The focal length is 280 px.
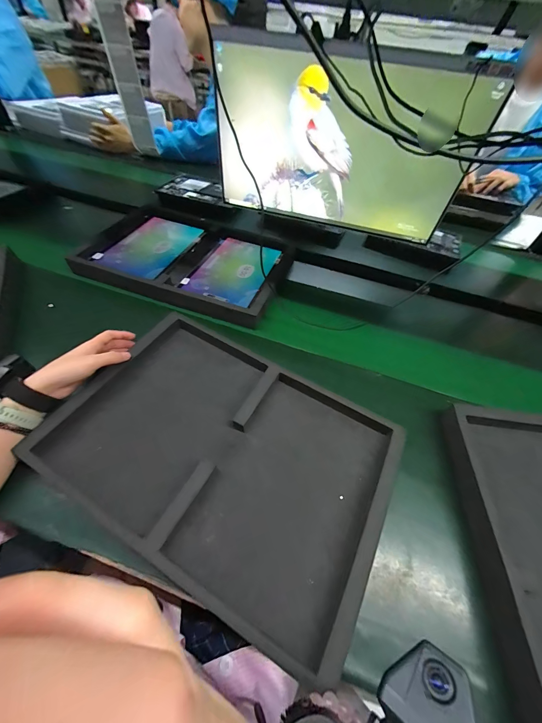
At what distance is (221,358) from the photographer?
0.479m

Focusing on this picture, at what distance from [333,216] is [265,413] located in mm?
481

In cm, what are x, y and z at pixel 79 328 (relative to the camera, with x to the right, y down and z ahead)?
(-37.2, -6.3, 53.7)

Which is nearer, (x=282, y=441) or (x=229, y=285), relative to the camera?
(x=282, y=441)

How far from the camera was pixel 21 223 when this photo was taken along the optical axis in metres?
0.707

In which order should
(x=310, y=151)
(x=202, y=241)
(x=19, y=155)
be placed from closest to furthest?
(x=310, y=151) → (x=202, y=241) → (x=19, y=155)

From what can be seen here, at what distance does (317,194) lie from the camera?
1.981ft

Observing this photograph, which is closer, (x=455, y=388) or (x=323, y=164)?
(x=455, y=388)

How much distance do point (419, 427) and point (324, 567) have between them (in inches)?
9.82

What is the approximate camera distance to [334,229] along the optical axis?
29.38 inches

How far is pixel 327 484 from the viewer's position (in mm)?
373

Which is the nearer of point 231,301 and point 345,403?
point 345,403

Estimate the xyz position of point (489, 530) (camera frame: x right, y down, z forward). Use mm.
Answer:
(272, 210, 344)

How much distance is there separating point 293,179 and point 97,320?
0.500 metres

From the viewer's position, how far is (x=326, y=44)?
1.373 ft

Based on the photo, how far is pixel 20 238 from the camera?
0.687m

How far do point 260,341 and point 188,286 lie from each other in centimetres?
19.8

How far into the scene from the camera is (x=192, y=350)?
48.1cm

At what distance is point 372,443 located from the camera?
40.2 centimetres

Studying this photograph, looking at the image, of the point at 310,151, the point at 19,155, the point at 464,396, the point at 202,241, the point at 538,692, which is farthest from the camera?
the point at 19,155

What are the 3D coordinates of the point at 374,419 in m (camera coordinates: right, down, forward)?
(0.151, 0.084, 0.405)

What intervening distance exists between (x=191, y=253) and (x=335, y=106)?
1.291 ft

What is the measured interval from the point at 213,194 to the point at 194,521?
867 millimetres
